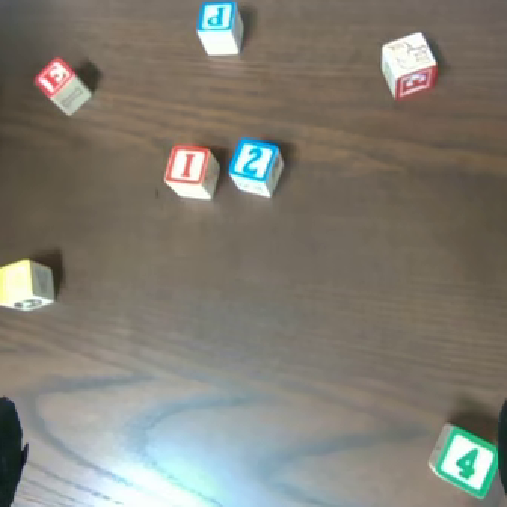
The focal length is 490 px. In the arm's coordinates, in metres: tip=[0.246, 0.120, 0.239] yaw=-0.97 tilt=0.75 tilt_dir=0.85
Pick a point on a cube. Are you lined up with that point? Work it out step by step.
Cube: at (409, 67)
Going straight down, the gripper lands at: (337, 414)
Offset right in the image ≈ 0.063 m
Offset up in the image ≈ 0.241 m
Image right, in the arm's axes = (cos(yaw), sin(yaw)) = (cos(-0.97), sin(-0.97)) = (0.565, -0.825)
Image up, in the arm's axes = (-sin(yaw), cos(yaw)) = (0.825, 0.565)
Move = offset right × image right + offset up × image up = 0.063 × (0.565, -0.825) + 0.241 × (0.825, 0.565) = (0.234, 0.084) m
Goal = tip + move = (0.246, 0.120) + (0.234, 0.084) = (0.480, 0.204) m
Length of the move = √(0.234² + 0.084²) = 0.249 m
Lined up (within 0.02 m)? 0.249 ≥ 0.02, so no
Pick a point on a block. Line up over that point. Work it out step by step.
Block: at (221, 21)
Going straight down, the gripper lands at: (337, 414)
Offset right in the image ≈ -0.078 m
Offset up in the image ≈ 0.302 m
Image right, in the arm's axes = (cos(yaw), sin(yaw)) = (cos(-0.97), sin(-0.97)) = (0.565, -0.825)
Image up, in the arm's axes = (-sin(yaw), cos(yaw)) = (0.825, 0.565)
Move = offset right × image right + offset up × image up = -0.078 × (0.565, -0.825) + 0.302 × (0.825, 0.565) = (0.205, 0.235) m
Goal = tip + move = (0.246, 0.120) + (0.205, 0.235) = (0.451, 0.355) m
Length of the move = √(0.205² + 0.235²) = 0.312 m
Already lined up (within 0.02 m)? 0.312 ≥ 0.02, so no
